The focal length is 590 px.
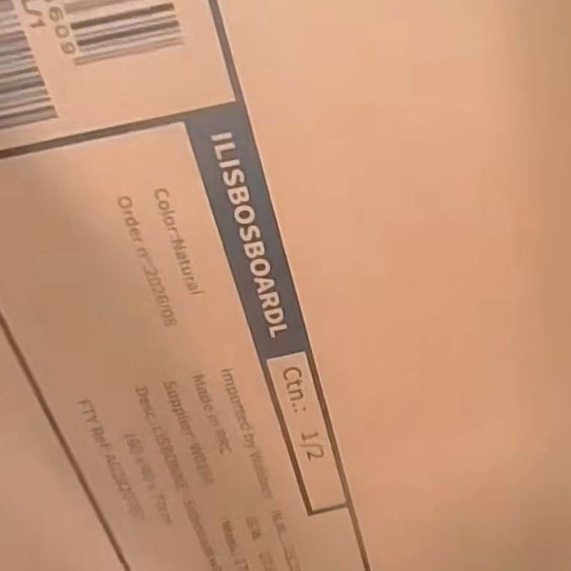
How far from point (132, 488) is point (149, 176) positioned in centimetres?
14.6

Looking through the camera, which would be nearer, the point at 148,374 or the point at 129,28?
the point at 129,28

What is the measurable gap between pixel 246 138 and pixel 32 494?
19.7 cm

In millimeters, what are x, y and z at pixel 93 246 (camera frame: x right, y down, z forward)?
(-75, -13, 263)

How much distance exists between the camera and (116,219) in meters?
0.26

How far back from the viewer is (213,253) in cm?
25.9

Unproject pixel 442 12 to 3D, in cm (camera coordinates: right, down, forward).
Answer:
(6.4, -10.6, 24.7)

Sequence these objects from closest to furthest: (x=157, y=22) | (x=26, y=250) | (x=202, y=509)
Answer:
(x=157, y=22) < (x=26, y=250) < (x=202, y=509)

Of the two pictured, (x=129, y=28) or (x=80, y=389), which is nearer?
(x=129, y=28)

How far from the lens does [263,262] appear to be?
258 millimetres

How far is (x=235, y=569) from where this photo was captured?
11.87 inches

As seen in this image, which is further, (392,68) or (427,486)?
(427,486)

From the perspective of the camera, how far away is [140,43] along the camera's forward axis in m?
0.24

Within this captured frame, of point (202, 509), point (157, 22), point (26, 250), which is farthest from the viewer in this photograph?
point (202, 509)

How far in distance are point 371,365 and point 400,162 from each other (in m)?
0.09

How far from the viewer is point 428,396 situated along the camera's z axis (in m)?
0.27

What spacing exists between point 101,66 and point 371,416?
0.580 ft

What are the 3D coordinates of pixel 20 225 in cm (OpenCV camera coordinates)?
(-10.2, -2.0, 26.4)

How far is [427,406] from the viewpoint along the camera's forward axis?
0.895 feet

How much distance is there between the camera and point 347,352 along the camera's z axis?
26.9 centimetres

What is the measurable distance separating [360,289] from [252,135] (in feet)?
0.25

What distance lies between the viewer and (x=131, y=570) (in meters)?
0.30

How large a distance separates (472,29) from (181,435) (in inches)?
8.51
